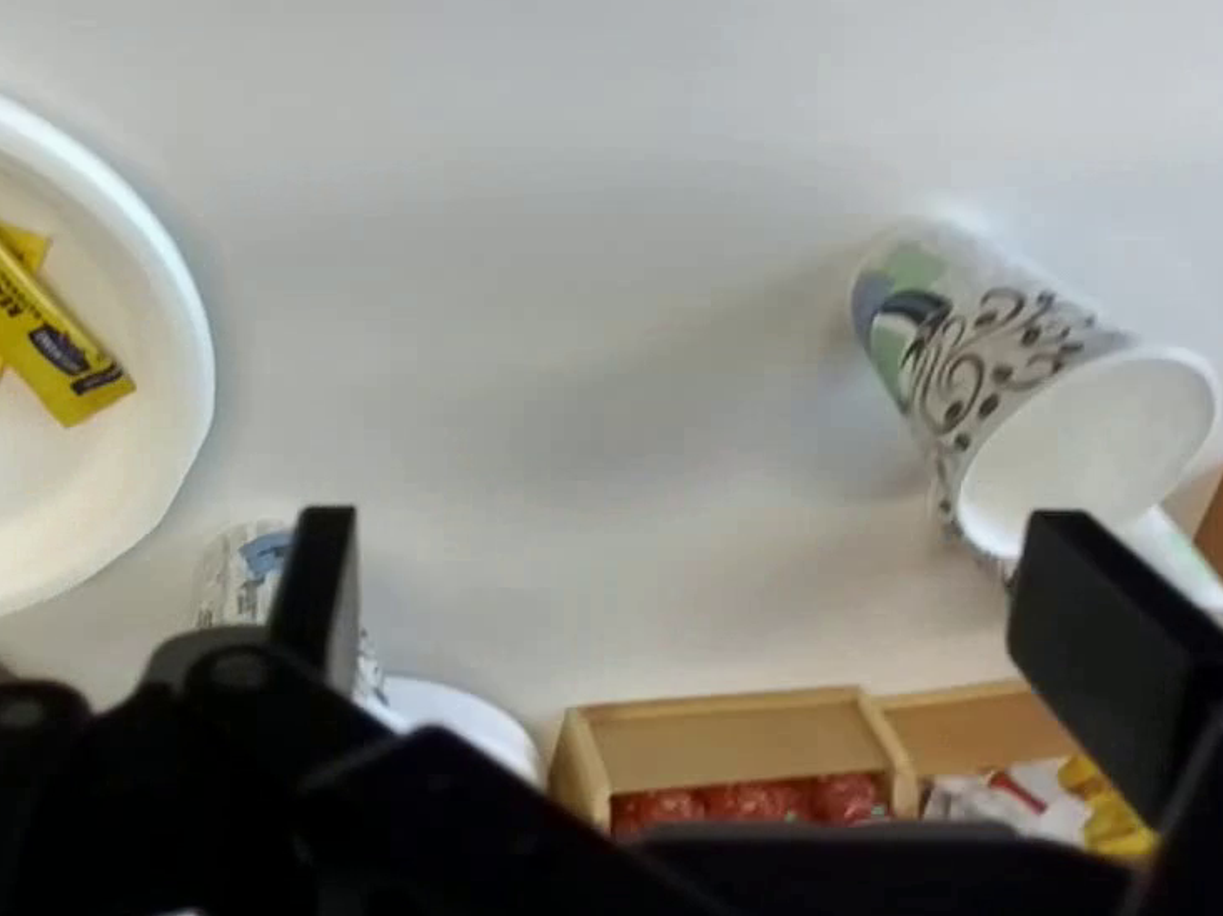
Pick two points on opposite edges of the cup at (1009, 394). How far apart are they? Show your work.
True span ≈ 8.1 cm
Edge pixels: (942, 516), (1065, 296)
Apparent span = √((1065 - 942)² + (516 - 296)²) = 252 px
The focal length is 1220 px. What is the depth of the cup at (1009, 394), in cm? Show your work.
Distance from the camera = focal length × true span / apparent span = 1220 × 8.1 / 252 = 39.2 cm
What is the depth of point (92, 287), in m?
0.405
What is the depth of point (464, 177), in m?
0.410
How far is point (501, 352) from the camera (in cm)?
45.9
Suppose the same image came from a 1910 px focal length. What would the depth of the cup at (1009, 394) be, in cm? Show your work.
Distance from the camera = focal length × true span / apparent span = 1910 × 8.1 / 252 = 61.4 cm
